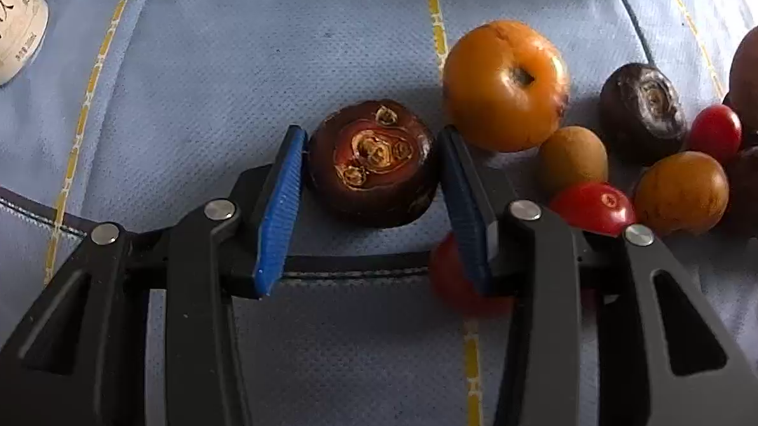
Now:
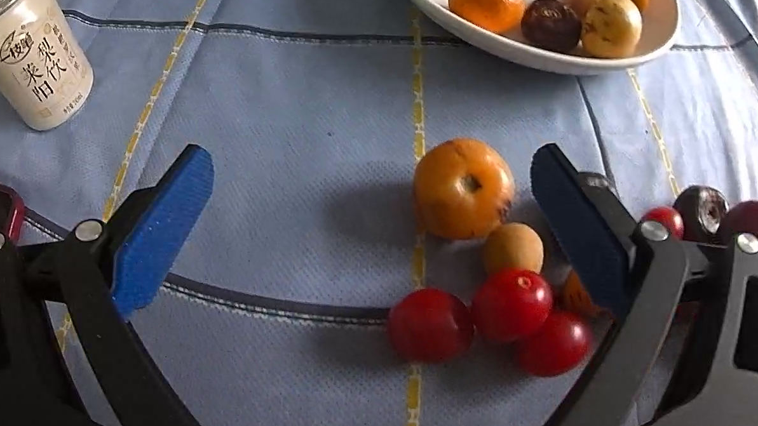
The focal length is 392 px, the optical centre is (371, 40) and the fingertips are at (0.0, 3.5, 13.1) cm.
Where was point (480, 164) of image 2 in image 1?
[528, 50]
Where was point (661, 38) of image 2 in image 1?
out of view
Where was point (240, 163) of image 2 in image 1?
[217, 82]
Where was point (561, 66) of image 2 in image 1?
out of view
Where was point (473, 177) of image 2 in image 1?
[522, 67]
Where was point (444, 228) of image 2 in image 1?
[492, 136]
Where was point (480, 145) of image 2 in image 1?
[523, 27]
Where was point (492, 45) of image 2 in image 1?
out of view
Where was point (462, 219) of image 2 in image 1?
[515, 122]
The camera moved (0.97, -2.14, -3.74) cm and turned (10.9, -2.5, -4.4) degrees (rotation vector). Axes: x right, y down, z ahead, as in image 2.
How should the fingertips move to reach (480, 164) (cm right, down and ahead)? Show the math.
Match in image 1: (528, 50)
Lens distortion: small
Without the rotation = (528, 50) rotated by (-10.9, 2.5, 4.4) degrees = (549, 140)
Disparity in x = 549 - 480 = 69 px
Pixels from centre = 549 - 371 = 178 px
Depth = (focal length * move right - pixels from centre * move ahead) / disparity = (392 * 0.97 - 178 * (-3.74)) / 69 = (380.24 - (-665.72)) / 69 = 1045.96 / 69 = 15.2 cm
Right of the camera ≈ 4.5 cm
Down from the camera ≈ 5.1 cm
Offset = (right, down, depth) - fingertips = (4.5, 5.1, 15.2) - (0.0, 3.5, 13.1) = (4.5, 1.6, 2.1) cm
Would closing now pinch that exact spot? no
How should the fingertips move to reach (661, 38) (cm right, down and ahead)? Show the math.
Match in image 1: out of view, so can't triangulate
Depth ≈ 21.9 cm
Right of the camera ≈ 20.3 cm
Down from the camera ≈ -0.2 cm
Offset = (right, down, depth) - fingertips = (20.3, -0.2, 21.9) - (0.0, 3.5, 13.1) = (20.3, -3.7, 8.8) cm
Would closing now pinch that exact spot? no
